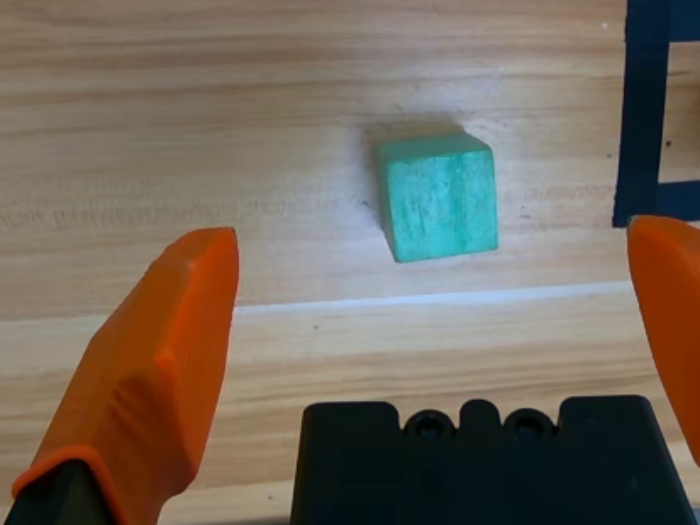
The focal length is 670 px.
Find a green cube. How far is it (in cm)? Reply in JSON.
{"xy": [438, 180], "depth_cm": 24.8}
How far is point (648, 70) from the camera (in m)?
0.289
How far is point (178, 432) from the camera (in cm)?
10.1
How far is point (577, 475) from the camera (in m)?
0.070
